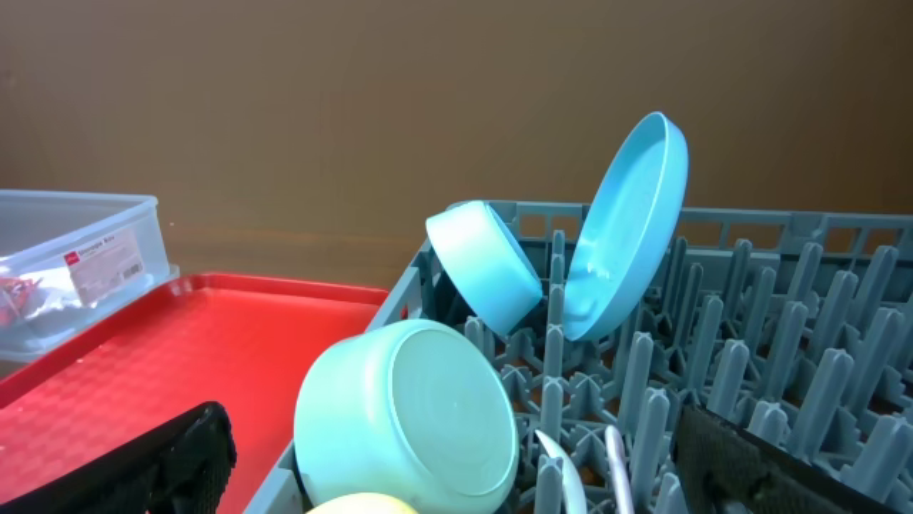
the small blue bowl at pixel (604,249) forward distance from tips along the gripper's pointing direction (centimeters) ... 32
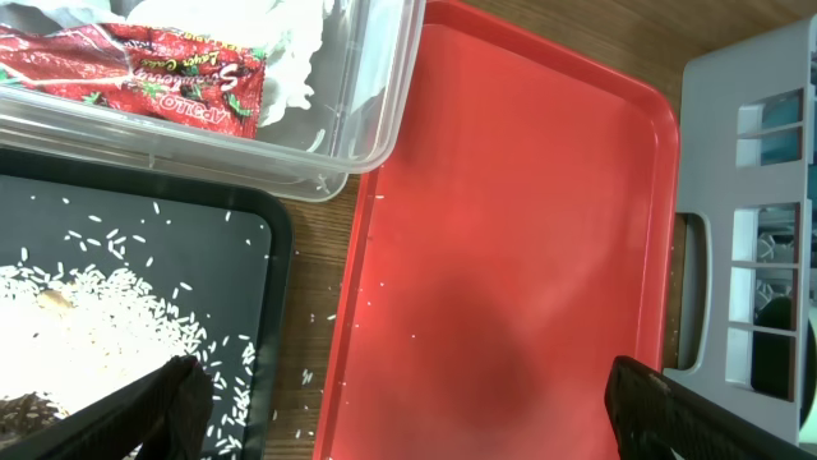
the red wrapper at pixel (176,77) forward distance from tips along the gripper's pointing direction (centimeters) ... 16
